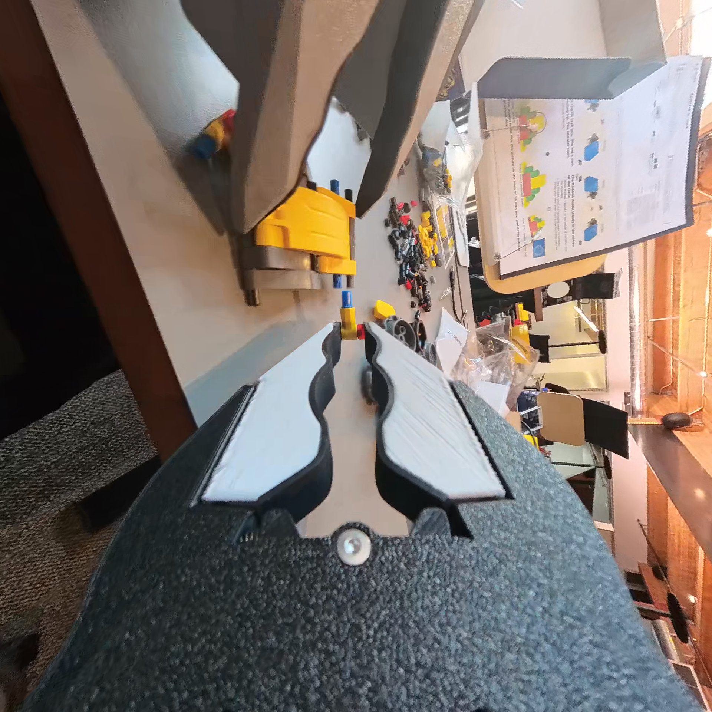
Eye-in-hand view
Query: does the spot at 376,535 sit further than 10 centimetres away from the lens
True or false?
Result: False.
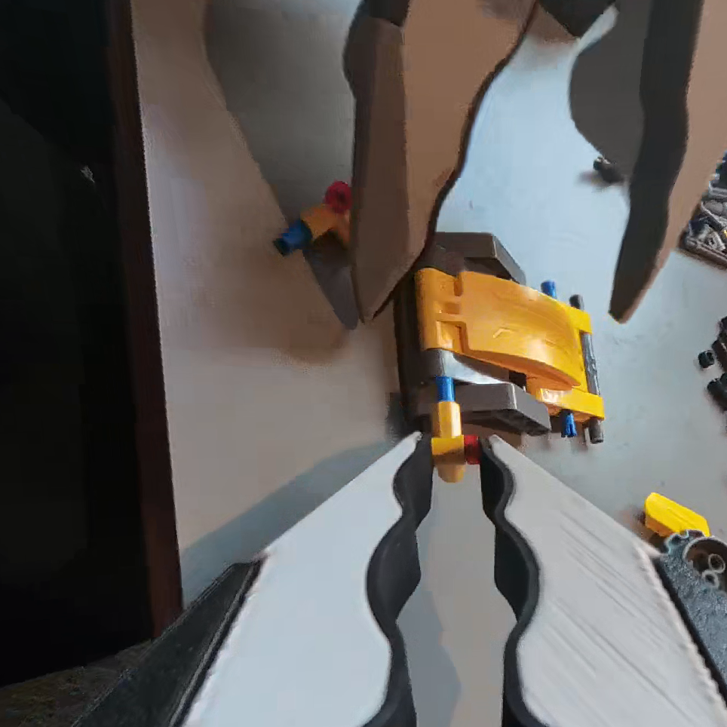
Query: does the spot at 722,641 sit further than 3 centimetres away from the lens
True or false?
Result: True.
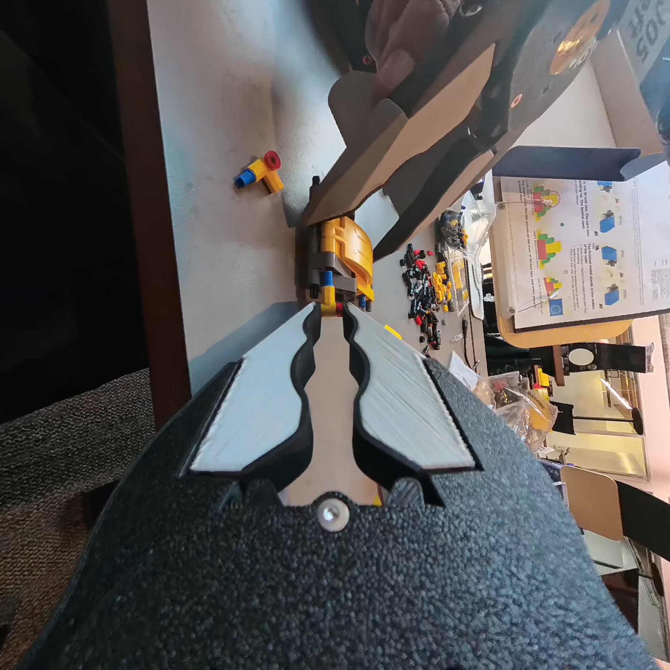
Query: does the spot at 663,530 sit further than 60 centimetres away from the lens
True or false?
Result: True.
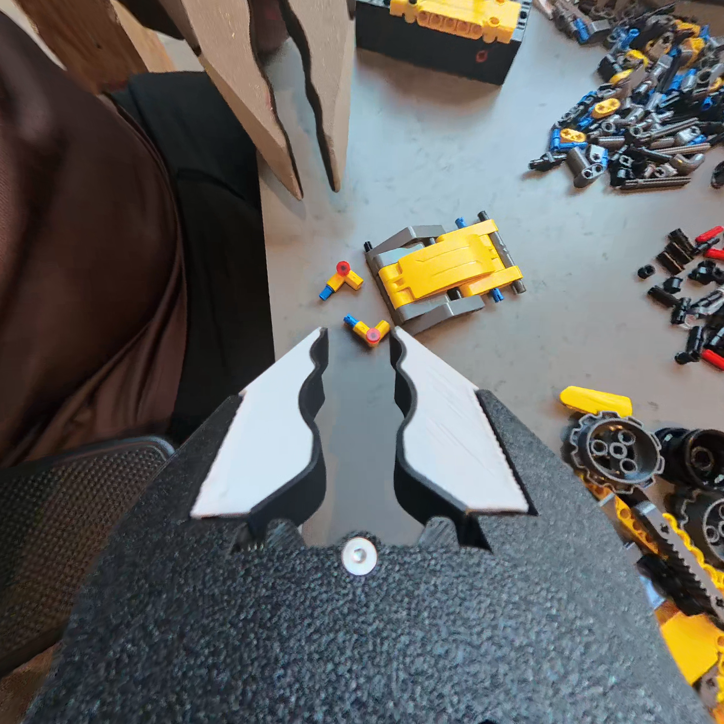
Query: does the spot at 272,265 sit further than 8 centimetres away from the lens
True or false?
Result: True.
